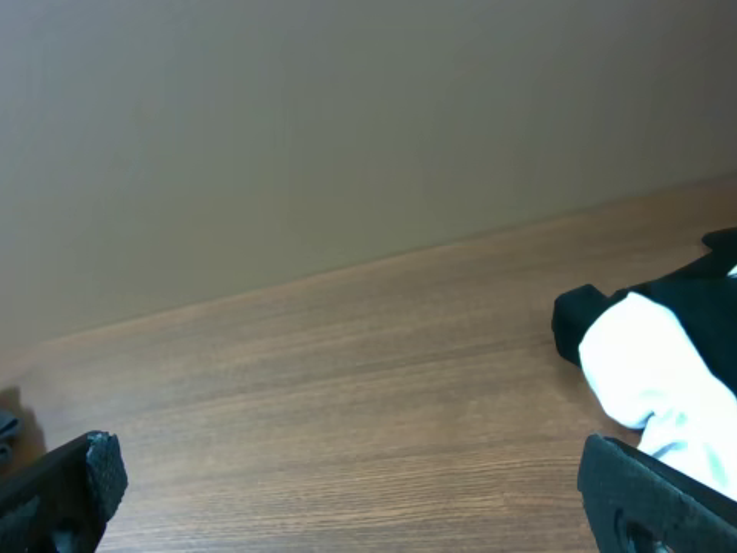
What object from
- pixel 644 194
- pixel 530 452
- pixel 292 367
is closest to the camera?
pixel 530 452

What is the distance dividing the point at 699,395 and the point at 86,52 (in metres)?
0.64

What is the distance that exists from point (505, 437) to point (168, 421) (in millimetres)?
310

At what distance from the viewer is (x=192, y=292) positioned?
691mm

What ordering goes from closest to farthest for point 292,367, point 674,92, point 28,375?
point 292,367, point 674,92, point 28,375

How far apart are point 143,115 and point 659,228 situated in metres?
0.57

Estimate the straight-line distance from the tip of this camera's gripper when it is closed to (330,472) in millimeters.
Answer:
273

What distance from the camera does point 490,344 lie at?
1.385ft

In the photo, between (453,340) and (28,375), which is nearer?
(453,340)

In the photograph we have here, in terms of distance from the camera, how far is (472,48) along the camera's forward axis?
509 millimetres

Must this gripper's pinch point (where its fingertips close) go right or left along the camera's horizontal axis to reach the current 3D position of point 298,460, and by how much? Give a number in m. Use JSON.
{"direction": "left", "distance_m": 0.048}

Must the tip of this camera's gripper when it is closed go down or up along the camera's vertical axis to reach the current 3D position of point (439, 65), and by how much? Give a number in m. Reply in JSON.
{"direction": "up", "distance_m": 0.255}

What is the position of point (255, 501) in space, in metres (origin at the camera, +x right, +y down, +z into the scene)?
(-0.079, 0.157, 0.344)

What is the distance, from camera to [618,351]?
32.0 cm

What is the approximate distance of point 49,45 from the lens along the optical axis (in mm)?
535

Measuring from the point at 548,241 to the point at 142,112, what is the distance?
1.589 ft

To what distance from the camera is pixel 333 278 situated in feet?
2.07

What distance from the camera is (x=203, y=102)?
556 millimetres

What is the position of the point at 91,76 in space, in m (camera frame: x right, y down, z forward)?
(-0.314, -0.227, 0.549)

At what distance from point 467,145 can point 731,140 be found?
276 mm

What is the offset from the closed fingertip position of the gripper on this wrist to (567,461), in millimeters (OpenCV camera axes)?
(122, 76, 206)

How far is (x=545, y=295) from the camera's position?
0.46 m

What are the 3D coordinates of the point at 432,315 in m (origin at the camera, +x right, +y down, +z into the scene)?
(0.061, 0.038, 0.486)

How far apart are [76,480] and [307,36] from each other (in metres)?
0.52

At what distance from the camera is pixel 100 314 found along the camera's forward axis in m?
0.72

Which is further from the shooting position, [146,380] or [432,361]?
[146,380]

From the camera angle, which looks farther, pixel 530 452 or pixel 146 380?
pixel 146 380
